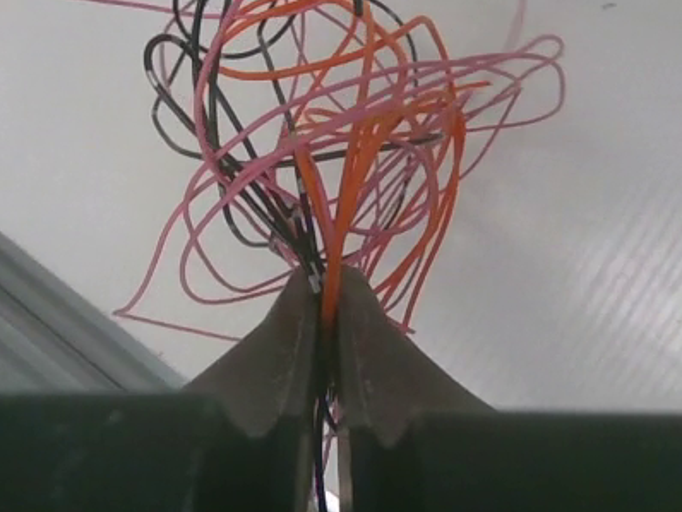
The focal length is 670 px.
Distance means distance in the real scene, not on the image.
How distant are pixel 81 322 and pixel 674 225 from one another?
0.29 m

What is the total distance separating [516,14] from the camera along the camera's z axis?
0.931 ft

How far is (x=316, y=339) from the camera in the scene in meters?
0.10

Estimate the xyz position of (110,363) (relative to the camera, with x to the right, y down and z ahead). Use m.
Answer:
(-0.118, 0.055, 0.349)

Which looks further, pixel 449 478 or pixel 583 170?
pixel 583 170

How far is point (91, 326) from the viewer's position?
35.1 cm

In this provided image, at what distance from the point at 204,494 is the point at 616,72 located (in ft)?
0.94

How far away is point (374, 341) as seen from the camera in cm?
9.9

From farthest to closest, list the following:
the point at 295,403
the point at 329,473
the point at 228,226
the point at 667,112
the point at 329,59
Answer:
the point at 228,226 > the point at 329,59 > the point at 667,112 > the point at 329,473 > the point at 295,403

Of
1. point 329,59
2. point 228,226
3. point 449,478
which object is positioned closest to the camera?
point 449,478

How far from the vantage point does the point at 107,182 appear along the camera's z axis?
1.123 ft

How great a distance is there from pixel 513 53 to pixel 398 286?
114 millimetres

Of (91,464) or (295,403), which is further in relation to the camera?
(295,403)

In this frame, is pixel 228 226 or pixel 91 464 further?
pixel 228 226

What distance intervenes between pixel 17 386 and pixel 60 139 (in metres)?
0.14

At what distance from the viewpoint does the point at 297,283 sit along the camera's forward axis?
0.434ft

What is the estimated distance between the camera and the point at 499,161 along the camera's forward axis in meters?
0.29

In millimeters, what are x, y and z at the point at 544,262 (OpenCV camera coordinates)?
(88, 2, 287)

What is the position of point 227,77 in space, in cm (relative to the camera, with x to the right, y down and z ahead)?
(-5.4, -8.7, 31.9)

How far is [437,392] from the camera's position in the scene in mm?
81

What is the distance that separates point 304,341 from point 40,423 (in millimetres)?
67

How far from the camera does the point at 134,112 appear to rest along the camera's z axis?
13.21 inches

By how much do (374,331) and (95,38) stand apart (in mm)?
297
